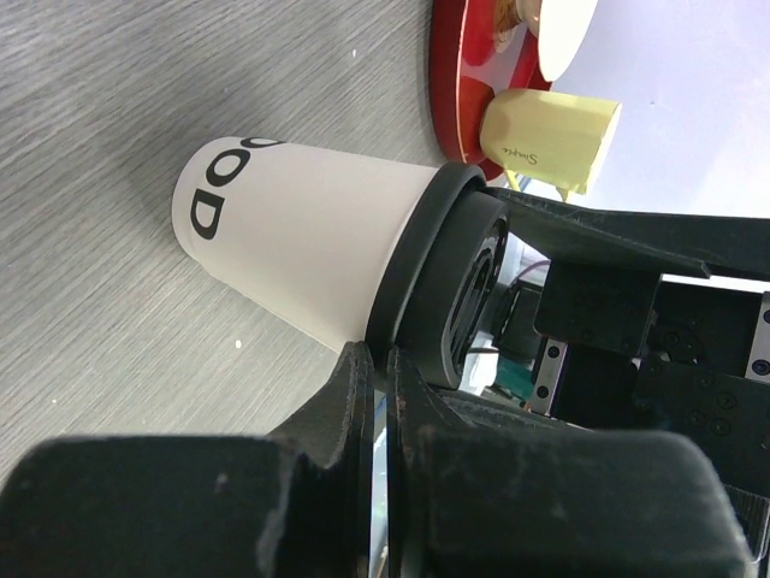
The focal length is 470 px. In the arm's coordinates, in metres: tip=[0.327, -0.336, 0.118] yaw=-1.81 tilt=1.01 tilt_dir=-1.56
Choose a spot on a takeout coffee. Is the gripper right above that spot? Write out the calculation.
Takeout coffee: at (302, 247)
Going straight down, the gripper lands at: (304, 316)
Gap right in the picture ≈ 0.005 m
Gap up in the picture ≈ 0.025 m
Picture right, in the arm's axes = (cos(yaw), sin(yaw)) = (cos(-1.81), sin(-1.81)) = (-0.237, -0.972)
Picture up, in the arm's axes = (-sin(yaw), cos(yaw)) = (0.972, -0.237)
Move = gap right × picture right + gap up × picture up = 0.005 × (-0.237, -0.972) + 0.025 × (0.972, -0.237) = (0.023, -0.011) m
Target = tip + move = (0.327, -0.336) + (0.023, -0.011) = (0.350, -0.347) m
Distance to move = √(0.023² + (-0.011)²) = 0.025 m
Lined up (within 0.02 m)? 0.025 ≥ 0.02, so no
